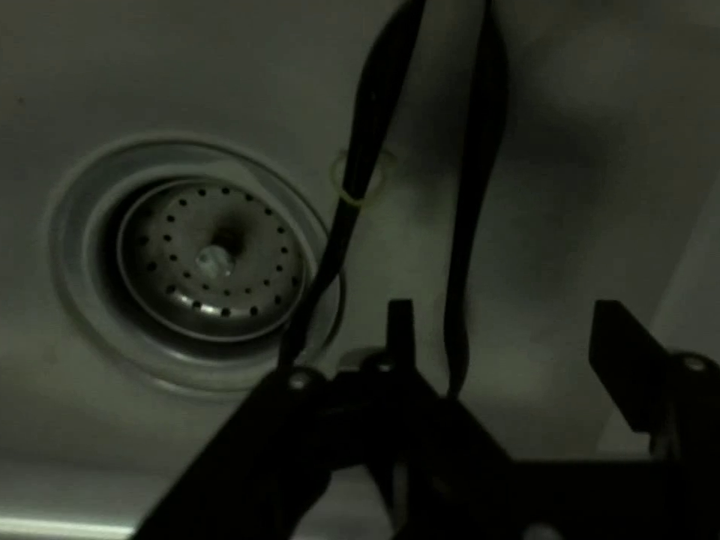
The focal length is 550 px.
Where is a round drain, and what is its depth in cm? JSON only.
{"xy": [189, 237], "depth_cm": 21.6}
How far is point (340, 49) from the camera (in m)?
0.180
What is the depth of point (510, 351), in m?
0.234
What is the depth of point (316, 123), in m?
0.192
